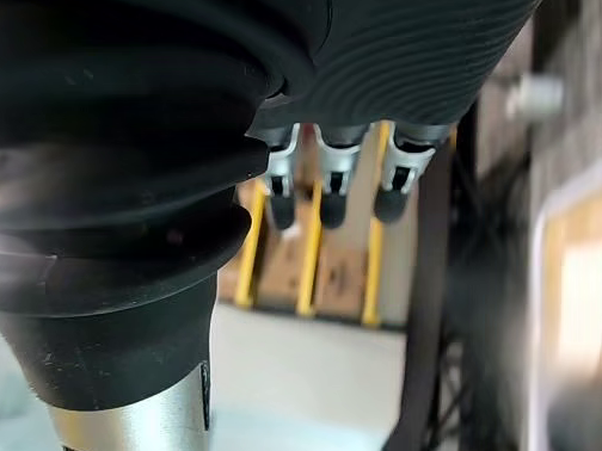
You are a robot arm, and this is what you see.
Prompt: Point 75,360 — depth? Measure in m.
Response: 0.059 metres

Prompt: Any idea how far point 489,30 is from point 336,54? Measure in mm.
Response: 28 millimetres

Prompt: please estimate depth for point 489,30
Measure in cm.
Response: 7.1 centimetres

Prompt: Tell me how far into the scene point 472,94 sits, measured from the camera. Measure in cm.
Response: 9.4 centimetres

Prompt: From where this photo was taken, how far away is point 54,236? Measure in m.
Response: 0.051 metres

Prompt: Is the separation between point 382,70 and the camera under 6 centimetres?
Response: no

